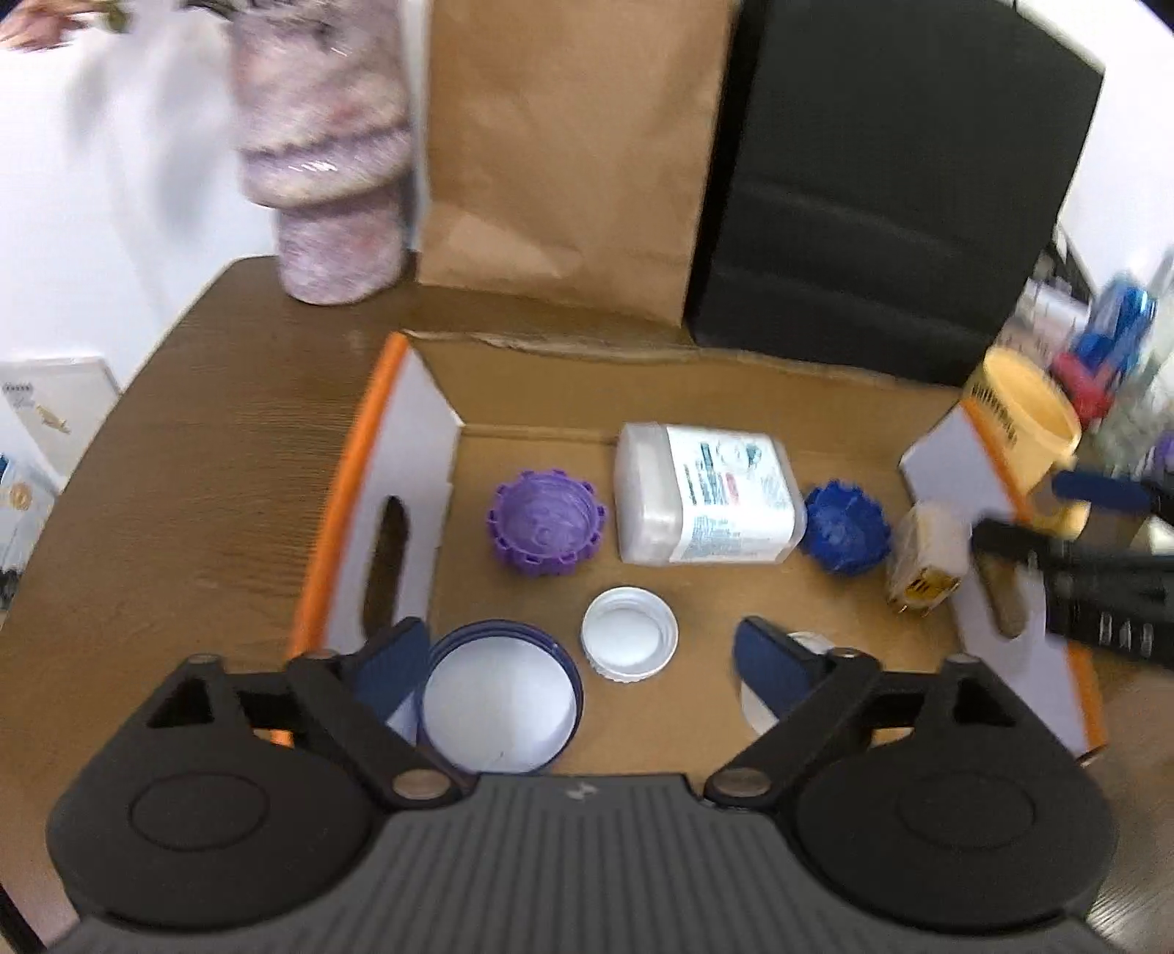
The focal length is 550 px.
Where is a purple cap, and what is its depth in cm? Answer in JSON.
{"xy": [547, 522], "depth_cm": 24.9}
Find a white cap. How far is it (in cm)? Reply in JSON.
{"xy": [629, 644], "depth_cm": 22.3}
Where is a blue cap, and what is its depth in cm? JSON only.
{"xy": [844, 525], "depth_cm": 26.5}
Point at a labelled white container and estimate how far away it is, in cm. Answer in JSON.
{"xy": [705, 492], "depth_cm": 23.9}
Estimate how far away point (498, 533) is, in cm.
24.3
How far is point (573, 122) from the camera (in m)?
0.30
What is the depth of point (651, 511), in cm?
23.2
